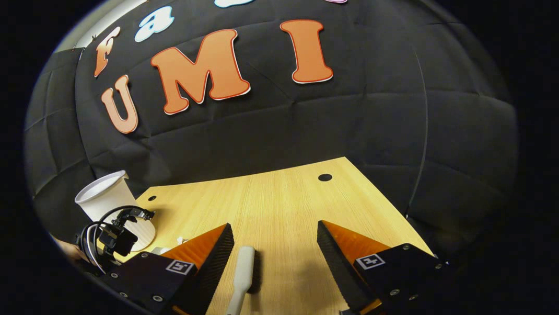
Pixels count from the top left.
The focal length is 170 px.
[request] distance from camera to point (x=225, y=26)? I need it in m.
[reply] about 0.406 m
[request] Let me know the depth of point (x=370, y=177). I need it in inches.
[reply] about 30.1 in
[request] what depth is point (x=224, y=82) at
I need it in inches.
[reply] about 20.0 in
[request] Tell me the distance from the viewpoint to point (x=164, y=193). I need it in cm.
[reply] about 64.1 cm
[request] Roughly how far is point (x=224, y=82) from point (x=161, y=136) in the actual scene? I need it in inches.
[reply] about 14.7 in
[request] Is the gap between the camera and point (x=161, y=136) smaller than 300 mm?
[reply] no
